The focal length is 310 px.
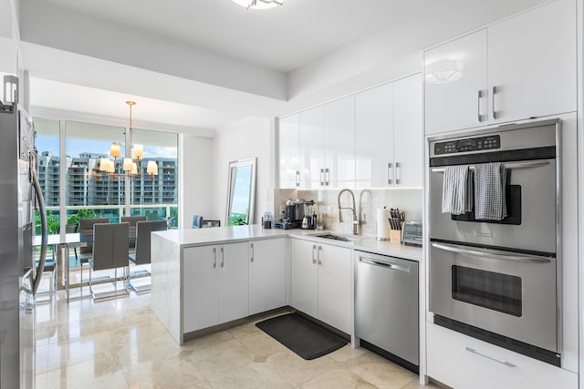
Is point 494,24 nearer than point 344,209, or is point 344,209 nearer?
point 494,24

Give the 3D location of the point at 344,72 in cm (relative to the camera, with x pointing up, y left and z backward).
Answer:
(113, -48, -286)

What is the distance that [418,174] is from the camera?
8.57 feet

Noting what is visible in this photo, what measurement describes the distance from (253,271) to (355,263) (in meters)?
1.12

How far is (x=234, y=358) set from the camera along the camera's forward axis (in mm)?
2590

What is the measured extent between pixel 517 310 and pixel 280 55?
2.81 meters

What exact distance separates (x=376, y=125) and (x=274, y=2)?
1415mm

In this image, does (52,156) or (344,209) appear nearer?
(344,209)

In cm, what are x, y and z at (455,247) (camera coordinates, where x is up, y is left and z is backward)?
(-34, -107, -202)

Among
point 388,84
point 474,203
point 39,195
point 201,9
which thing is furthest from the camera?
point 388,84

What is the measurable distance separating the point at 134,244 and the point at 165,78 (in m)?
2.88

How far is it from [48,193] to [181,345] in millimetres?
4069

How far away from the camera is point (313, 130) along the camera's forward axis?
371 cm

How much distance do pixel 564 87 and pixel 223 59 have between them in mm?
2679

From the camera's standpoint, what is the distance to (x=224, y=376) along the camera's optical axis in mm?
2330

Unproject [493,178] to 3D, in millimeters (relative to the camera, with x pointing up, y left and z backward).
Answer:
(95, -1168, -1803)

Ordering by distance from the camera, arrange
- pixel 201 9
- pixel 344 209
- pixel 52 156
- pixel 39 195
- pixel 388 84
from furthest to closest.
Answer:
pixel 52 156 > pixel 344 209 > pixel 388 84 > pixel 201 9 > pixel 39 195

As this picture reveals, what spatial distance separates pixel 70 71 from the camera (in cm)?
268

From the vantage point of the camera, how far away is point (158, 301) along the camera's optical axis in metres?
3.33

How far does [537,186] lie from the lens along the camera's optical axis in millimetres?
1679

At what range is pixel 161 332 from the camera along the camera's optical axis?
3020 mm

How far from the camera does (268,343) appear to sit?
283 cm
